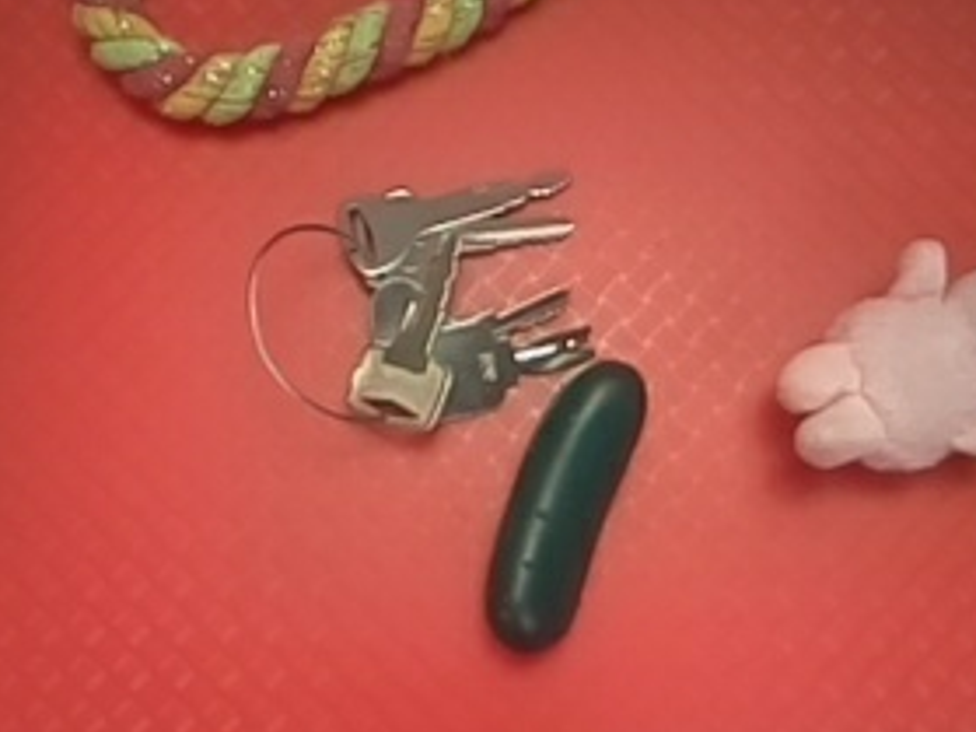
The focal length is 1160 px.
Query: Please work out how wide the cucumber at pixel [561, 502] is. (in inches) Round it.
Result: 1
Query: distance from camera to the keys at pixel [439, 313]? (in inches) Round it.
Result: 11
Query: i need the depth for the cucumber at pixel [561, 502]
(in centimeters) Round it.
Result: 27
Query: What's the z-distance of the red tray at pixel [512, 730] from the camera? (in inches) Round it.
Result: 11
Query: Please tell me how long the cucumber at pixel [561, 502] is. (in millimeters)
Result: 71
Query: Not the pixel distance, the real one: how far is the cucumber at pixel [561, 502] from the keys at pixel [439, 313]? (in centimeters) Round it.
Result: 6
